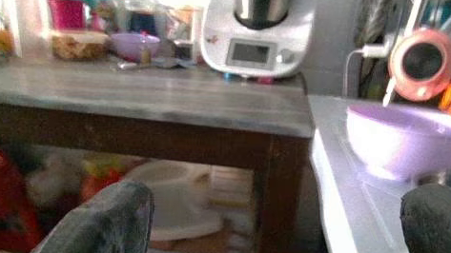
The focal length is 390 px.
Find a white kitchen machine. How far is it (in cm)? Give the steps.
Position in the image: (258, 18)
Edges: (205, 10), (314, 16)
Size in pixels = √((314 - 205)² + (16 - 10)²) = 109 px
Real size ≈ 28.3 cm
Depth = focal length · real size / size in pixels = 390 · 28.3 / 109 = 101.3 cm
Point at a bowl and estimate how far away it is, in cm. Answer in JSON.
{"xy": [402, 142], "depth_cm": 37.7}
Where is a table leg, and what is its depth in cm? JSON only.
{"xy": [288, 153], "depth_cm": 64.9}
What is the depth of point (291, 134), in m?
0.620
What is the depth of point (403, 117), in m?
0.487
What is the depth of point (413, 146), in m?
0.374
